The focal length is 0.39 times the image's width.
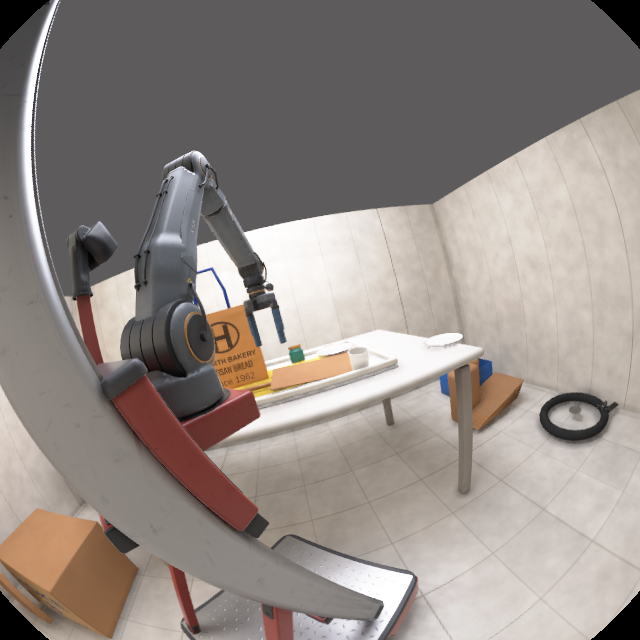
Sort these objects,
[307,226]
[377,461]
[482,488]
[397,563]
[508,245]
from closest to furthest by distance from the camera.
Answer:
[397,563], [482,488], [377,461], [508,245], [307,226]

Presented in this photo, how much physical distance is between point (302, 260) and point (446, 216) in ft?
4.689

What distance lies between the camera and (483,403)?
1.396 meters

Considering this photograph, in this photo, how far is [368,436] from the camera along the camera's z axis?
1.660 meters

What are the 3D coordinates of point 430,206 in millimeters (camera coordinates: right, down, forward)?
(1096, -1125, 2170)

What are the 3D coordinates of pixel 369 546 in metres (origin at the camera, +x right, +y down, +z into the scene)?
(0.206, 0.943, 0.739)

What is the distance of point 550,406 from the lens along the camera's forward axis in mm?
1062

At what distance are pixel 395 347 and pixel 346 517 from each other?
34.24 inches

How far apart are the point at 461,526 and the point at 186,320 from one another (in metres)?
1.203

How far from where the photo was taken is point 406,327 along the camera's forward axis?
84.69 inches

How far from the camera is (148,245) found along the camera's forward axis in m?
0.328

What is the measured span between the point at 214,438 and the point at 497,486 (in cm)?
125.7

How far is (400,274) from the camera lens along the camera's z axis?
2125mm

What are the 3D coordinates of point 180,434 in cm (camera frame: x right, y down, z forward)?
(-10.2, 8.4, 15.2)

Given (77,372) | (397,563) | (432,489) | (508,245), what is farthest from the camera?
(508,245)

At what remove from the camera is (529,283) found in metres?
1.362

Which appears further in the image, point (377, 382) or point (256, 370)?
point (256, 370)

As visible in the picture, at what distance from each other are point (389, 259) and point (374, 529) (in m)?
1.966

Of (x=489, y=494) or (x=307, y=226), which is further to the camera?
(x=307, y=226)

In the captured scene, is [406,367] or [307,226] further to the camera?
[307,226]

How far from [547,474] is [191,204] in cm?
165.2

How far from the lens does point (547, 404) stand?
1077 mm

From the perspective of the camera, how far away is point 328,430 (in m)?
1.898
